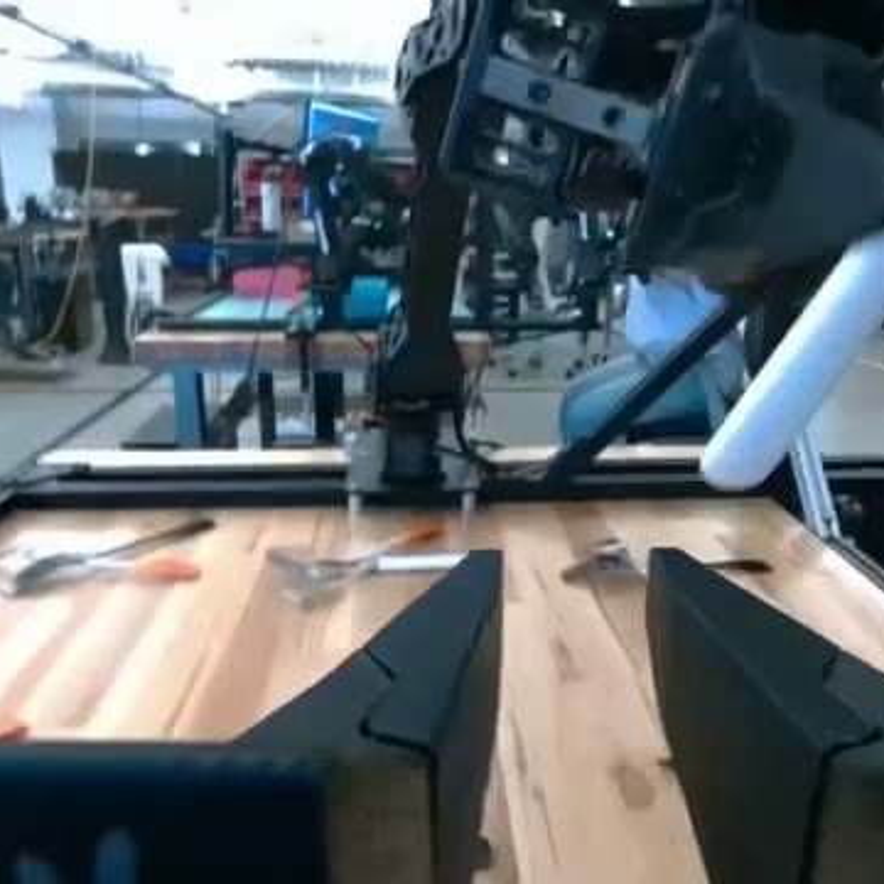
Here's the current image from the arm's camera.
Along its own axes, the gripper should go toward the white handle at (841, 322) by fifty-nine millimetres to the right and twenty-three millimetres up.
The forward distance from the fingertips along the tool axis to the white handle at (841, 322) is seventy millimetres.
